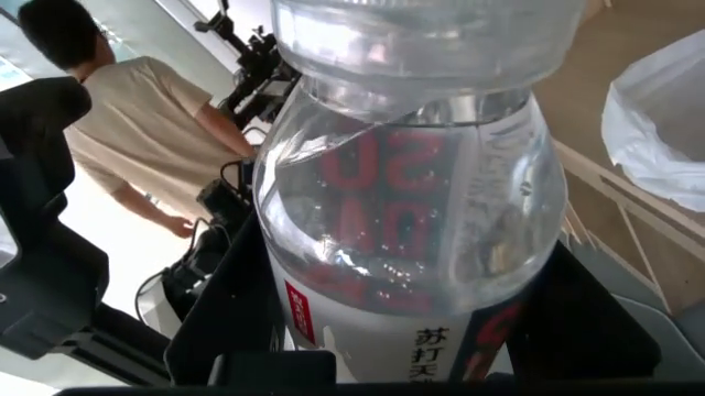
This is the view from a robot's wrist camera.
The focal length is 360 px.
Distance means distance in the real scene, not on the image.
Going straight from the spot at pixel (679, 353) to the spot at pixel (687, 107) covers 706mm.
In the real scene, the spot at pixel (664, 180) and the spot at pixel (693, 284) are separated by 634mm, point to point.
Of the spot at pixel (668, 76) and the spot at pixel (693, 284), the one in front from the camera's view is the spot at pixel (668, 76).
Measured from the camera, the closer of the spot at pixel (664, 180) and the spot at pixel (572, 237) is the spot at pixel (664, 180).
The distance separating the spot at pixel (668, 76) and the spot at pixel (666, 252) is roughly 473mm.
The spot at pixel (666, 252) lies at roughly 779mm from the camera.
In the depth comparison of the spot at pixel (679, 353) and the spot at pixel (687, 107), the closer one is the spot at pixel (687, 107).
